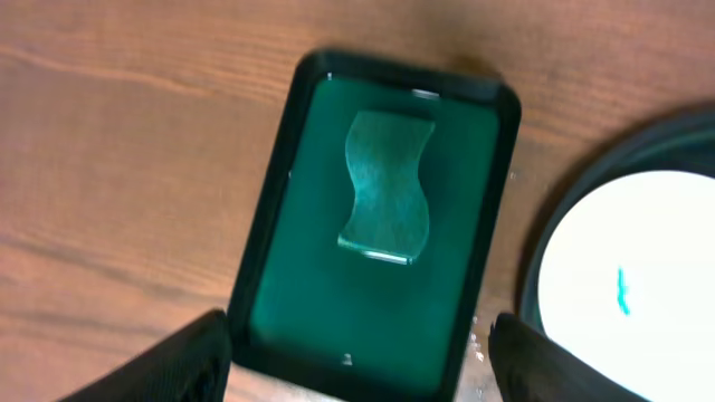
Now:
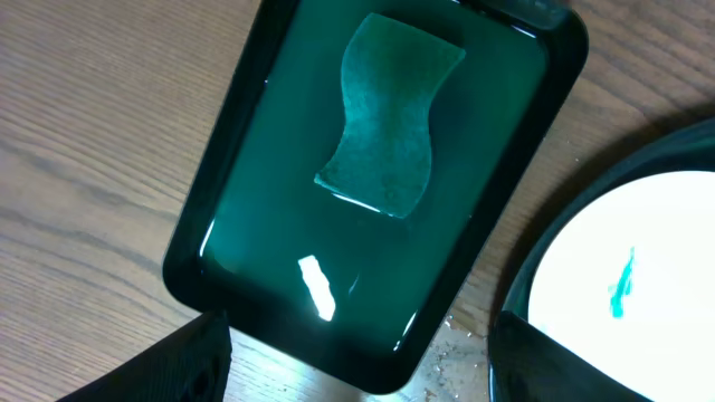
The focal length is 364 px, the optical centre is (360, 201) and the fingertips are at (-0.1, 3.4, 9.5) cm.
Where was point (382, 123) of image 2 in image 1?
[383, 186]
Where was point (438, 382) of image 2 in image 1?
out of view
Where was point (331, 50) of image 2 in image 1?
[334, 144]
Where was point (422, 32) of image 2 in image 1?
[400, 117]
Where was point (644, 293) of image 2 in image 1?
[642, 290]
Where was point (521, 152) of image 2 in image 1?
[496, 189]
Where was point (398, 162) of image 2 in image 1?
[401, 214]
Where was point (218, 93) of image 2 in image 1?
[253, 191]
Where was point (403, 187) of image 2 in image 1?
[410, 232]
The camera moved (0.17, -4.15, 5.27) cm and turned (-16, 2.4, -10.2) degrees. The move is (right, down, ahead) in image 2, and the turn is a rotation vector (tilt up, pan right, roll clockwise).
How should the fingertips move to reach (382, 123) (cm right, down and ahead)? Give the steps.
Same point in image 1: (383, 186)
Lens distortion: small
Corrected for the turn = (383, 186) rotated by (16, -2.4, 10.2) degrees = (380, 84)
Disparity in y = 84 - 123 = -39 px
Pixels from centre = 84 - 201 = -117 px
Depth = (focal length * move down - pixels from centre * move ahead) / disparity = (364 * (-4.15) - (-117) * 5.27) / (-39) = (-1510.6 - (-616.59)) / (-39) = -894.01 / (-39) = 22.9 cm
Right of the camera = (x - centre x) * depth / focal length = (382 - 360) * 22.9 / 364 = 1.4 cm
Down from the camera = (y - centre y) * depth / focal length = (123 - 201) * 22.9 / 364 = -4.9 cm
Offset = (right, down, depth) - fingertips = (1.4, -4.9, 22.9) - (-0.1, 3.4, 9.5) = (1.5, -8.3, 13.4) cm
Between the fingers? no
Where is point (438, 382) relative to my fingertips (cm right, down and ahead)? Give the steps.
Same point in image 1: out of view, so can't triangulate
Estimated depth ~ 28.7 cm
Right of the camera = (x - centre x) * depth / focal length = (438 - 360) * 28.7 / 364 = 6.1 cm
Down from the camera = (y - centre y) * depth / focal length = (382 - 201) * 28.7 / 364 = 14.3 cm
Offset = (right, down, depth) - fingertips = (6.1, 14.3, 28.7) - (-0.1, 3.4, 9.5) = (6.2, 10.9, 19.2) cm
Between the fingers? no
